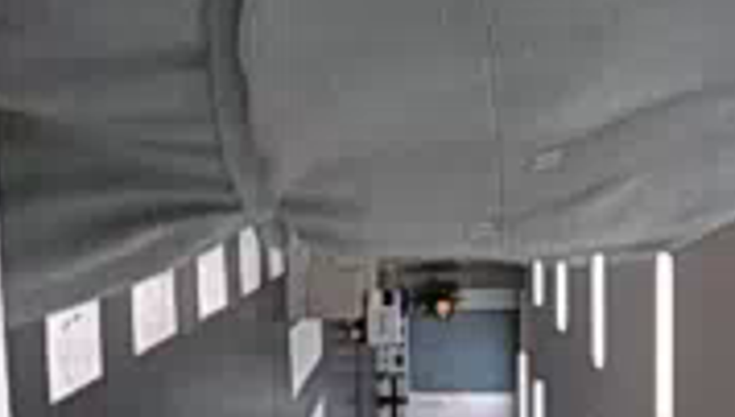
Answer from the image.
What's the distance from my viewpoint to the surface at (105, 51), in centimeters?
72.1 centimeters.
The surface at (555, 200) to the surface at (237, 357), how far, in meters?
Best guess: 4.281 meters.
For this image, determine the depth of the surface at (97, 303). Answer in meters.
Around 2.733 meters.
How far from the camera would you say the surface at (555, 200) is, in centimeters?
74.0 centimeters from the camera.
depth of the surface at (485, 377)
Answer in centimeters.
1339.9 centimeters.
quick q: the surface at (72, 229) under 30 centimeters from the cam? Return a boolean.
False
